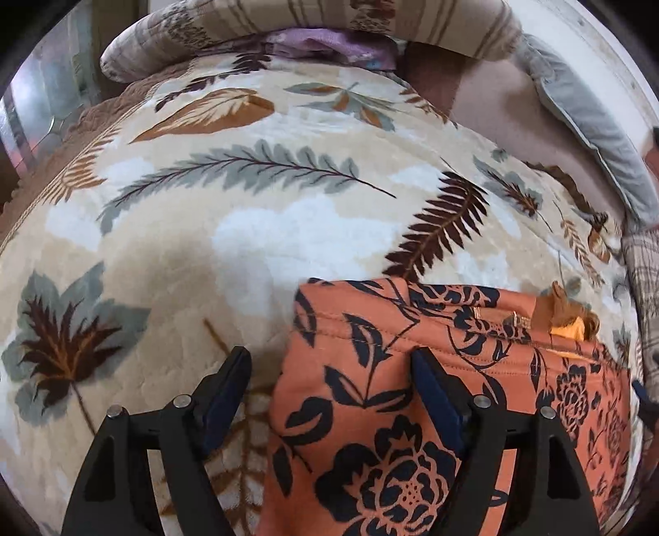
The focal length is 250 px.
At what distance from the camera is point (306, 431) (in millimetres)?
81

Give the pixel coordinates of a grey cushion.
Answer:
(589, 139)

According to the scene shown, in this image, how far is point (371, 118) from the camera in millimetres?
258

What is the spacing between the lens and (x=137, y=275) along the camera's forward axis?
0.391 feet

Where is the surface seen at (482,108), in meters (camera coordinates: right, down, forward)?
(0.273, -0.310, 0.305)

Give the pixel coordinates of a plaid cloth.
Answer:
(645,271)

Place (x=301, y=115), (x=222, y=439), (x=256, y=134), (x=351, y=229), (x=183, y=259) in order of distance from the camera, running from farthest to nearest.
(x=301, y=115) > (x=256, y=134) > (x=351, y=229) > (x=183, y=259) > (x=222, y=439)

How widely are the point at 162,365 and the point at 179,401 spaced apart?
4.7 cm

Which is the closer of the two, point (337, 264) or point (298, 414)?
point (298, 414)

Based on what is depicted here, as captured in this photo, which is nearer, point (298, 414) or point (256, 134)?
point (298, 414)

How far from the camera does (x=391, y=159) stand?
0.222m

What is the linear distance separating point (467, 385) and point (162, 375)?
6.00 inches

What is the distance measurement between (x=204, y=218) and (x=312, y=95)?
236mm

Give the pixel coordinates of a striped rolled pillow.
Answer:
(329, 24)

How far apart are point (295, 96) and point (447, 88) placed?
0.276 meters

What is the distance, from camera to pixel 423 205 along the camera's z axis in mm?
200

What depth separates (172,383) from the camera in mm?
99

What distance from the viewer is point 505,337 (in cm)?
12.5

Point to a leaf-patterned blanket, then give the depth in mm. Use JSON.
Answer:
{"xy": [246, 230], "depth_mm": 150}

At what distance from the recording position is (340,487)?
2.83 inches

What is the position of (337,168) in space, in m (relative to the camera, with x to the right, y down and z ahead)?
(0.007, -0.096, 0.197)
